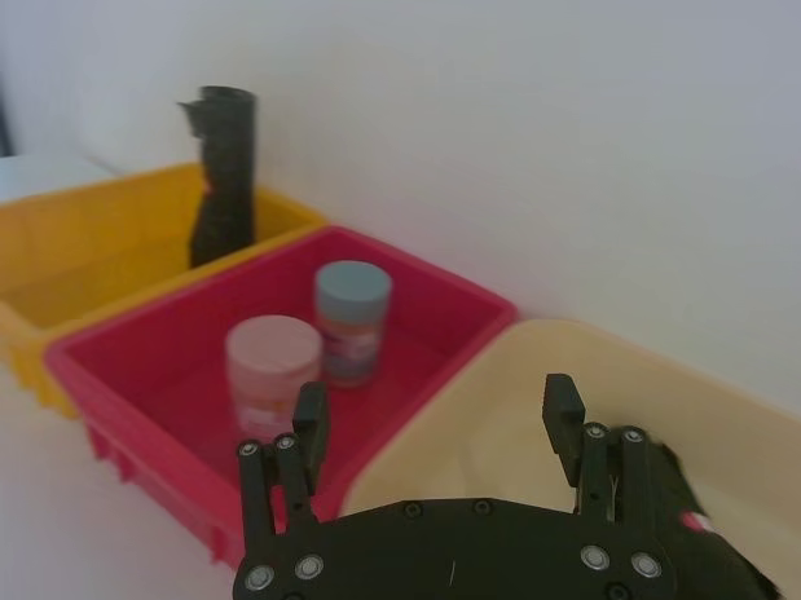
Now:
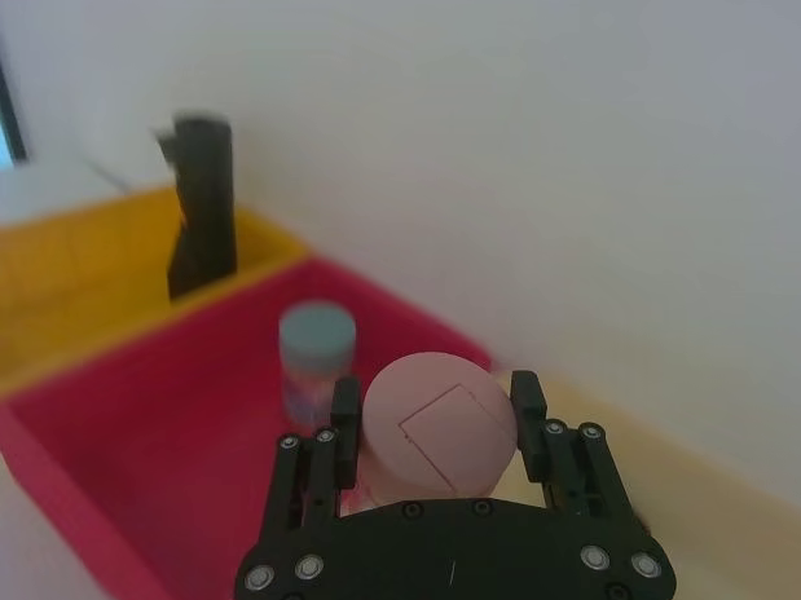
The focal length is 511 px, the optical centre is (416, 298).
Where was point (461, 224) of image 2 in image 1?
[486, 182]
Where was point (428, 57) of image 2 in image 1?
[457, 21]
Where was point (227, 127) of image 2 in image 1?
[253, 97]
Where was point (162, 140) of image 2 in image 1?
[190, 106]
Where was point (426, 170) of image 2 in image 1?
[451, 131]
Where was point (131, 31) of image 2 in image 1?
[141, 14]
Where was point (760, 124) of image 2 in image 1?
[775, 62]
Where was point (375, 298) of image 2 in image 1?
[400, 260]
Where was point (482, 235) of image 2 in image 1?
[507, 191]
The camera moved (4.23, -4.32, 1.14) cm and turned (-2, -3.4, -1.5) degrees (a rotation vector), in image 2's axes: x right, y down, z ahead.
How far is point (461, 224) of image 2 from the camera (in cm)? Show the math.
Same point in image 1: (486, 182)
Lens distortion: small
With the camera's turn undone = (486, 182) rotated by (2, 3.4, 1.5) degrees = (521, 164)
Disparity in x = 521 - 461 = 60 px
Pixels from centre = 521 - 416 = 105 px
Depth = (focal length · move right - pixels from centre · move ahead) / disparity = (511 · 4.23 - 105 · 1.14) / 60 = (2161.53 - 119.7) / 60 = 2041.83 / 60 = 34.0 cm
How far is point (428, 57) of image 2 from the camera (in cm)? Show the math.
Same point in image 1: (457, 21)
Lens distortion: small
With the camera's turn undone = (457, 21) rotated by (2, 3.4, 1.5) degrees = (497, -3)
Disparity in x = 497 - 428 = 69 px
Pixels from centre = 497 - 416 = 81 px
Depth = (focal length · move right - pixels from centre · move ahead) / disparity = (511 · 4.23 - 81 · 1.14) / 69 = (2161.53 - 92.34) / 69 = 2069.19 / 69 = 30.0 cm
